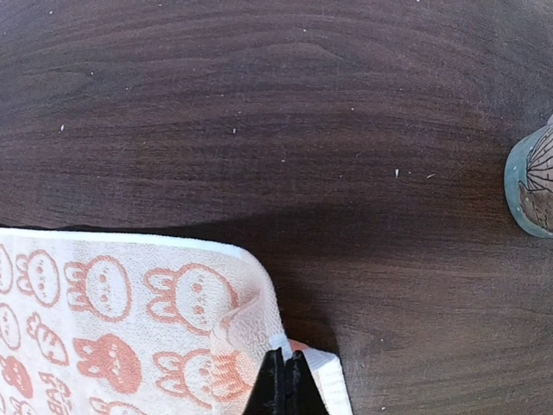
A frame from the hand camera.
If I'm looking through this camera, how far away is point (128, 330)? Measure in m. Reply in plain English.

The distance between the lens and point (128, 330) is 0.176m.

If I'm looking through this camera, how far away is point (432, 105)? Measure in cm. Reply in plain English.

The camera sees point (432, 105) at a depth of 17.4cm.

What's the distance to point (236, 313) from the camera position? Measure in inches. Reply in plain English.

Relative to the camera, point (236, 313) sits at a depth of 6.6in.

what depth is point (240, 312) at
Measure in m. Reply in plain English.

The distance from the camera to point (240, 312) is 0.164m.

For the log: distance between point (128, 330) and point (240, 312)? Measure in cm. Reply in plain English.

The real-world distance between point (128, 330) and point (240, 312) is approximately 8.9cm.

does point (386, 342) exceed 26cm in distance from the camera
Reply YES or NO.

NO

